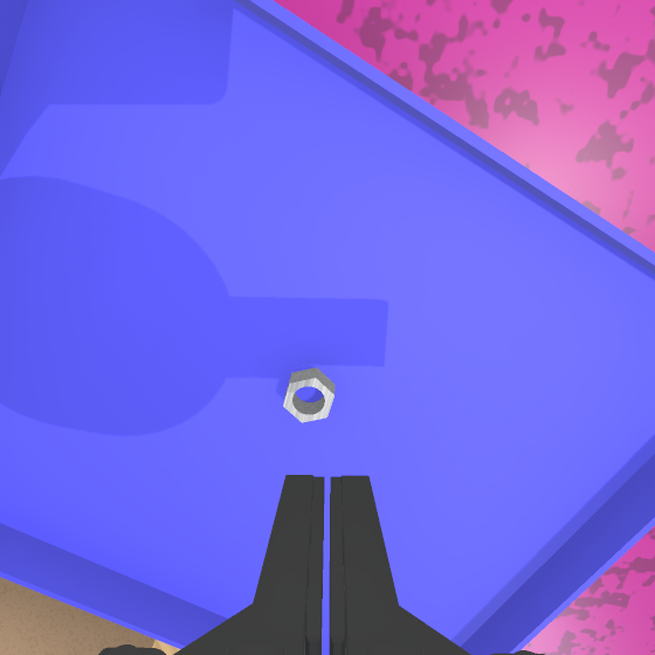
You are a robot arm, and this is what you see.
How far off are the gripper fingertips from the nut?
Answer: 4.8 cm
Tell me the sideways distance I'd have to cover to line up with the point at [208, 116].
Answer: left by 2.8 cm
Give the up/down error between the gripper's forward axis and the tray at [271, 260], measured in the wrist camera view.
Answer: up by 3.5 cm
What forward advance puts the fingertips level with the point at [208, 116]?
Answer: 4.9 cm
